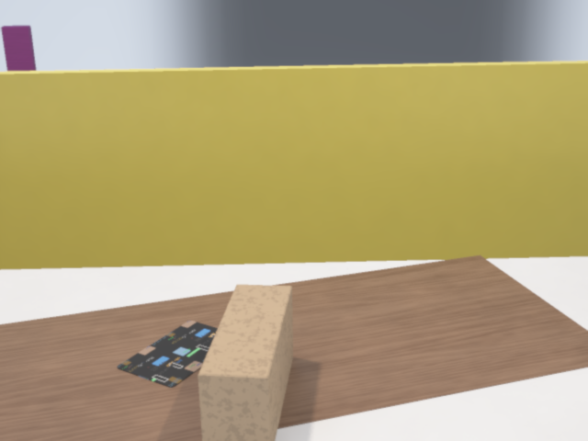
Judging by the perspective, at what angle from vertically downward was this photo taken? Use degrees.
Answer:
70
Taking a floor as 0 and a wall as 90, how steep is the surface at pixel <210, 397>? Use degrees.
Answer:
90
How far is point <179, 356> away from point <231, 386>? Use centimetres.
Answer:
14.3
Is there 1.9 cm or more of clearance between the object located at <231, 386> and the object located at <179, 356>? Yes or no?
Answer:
No.
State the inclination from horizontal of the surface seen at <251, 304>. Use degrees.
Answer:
0
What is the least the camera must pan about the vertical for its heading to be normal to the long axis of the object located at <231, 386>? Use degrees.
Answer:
84
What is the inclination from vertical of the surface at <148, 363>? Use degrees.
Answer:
90
